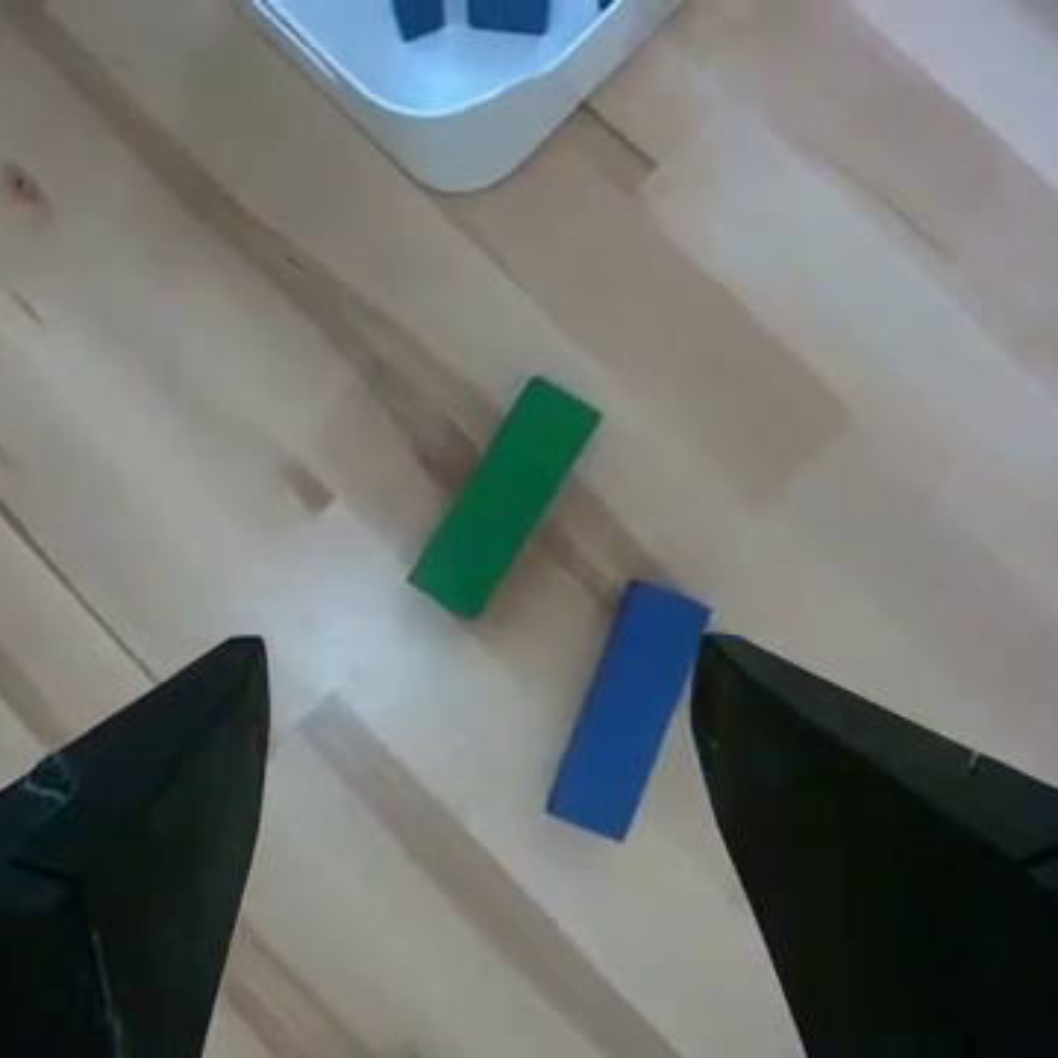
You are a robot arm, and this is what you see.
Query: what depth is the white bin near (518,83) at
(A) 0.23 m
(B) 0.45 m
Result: (A)
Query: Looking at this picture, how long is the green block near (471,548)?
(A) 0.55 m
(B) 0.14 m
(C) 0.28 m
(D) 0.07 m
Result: (D)
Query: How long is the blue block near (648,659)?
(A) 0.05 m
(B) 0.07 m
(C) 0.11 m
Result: (B)
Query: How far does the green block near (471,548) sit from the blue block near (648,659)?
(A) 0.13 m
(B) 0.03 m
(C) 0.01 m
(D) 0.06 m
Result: (D)
